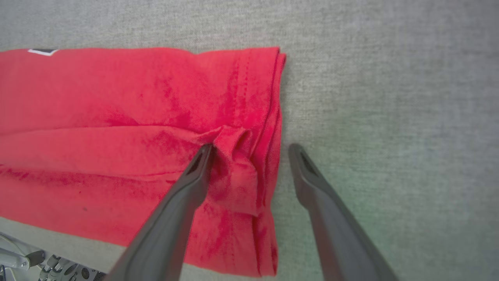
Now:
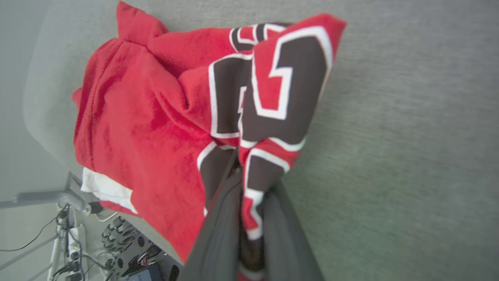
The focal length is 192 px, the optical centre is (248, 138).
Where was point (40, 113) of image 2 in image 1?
out of view
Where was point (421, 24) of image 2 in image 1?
out of view
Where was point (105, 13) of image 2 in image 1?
out of view
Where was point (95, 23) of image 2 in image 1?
out of view
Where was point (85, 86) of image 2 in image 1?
out of view
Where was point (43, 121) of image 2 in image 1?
out of view
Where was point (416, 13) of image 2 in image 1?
out of view
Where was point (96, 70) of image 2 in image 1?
out of view
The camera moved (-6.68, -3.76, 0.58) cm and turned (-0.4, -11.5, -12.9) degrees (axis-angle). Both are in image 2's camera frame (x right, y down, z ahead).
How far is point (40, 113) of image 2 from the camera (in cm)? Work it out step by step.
Match in image 1: out of view, so can't triangulate
Estimated depth ≈ 30.7 cm
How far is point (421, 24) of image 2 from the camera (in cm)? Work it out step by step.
Match in image 1: out of view, so can't triangulate
Estimated depth ≈ 9.7 cm
